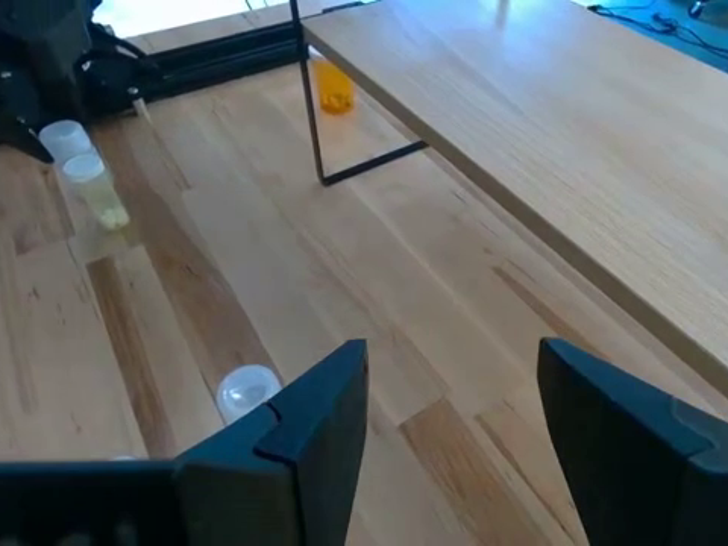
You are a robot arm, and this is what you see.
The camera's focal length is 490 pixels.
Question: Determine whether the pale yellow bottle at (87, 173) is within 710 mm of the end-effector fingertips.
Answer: Yes.

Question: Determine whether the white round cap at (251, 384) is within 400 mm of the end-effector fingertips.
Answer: Yes.

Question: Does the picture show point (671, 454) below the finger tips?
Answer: Yes.

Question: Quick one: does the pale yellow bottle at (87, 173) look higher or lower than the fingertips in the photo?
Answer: Higher.

